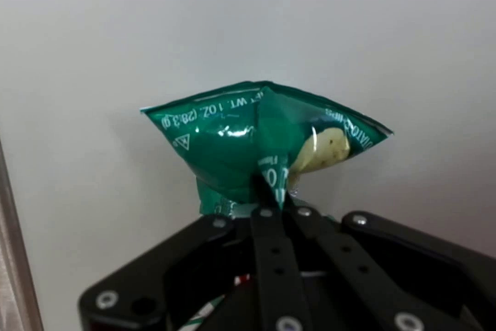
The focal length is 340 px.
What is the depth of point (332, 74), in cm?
19.8
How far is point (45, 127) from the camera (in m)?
0.208
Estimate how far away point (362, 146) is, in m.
0.150
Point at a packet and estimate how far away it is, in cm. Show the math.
Location: (225, 147)
Edge pixels: (256, 81), (285, 190)
Span in pixels = sqrt((285 - 256)**2 + (190 - 81)**2) = 113 px
Actual span ~ 5.1 cm
Distance = focal length * actual span / span in pixels = 340 * 5.1 / 113 = 15.3 cm
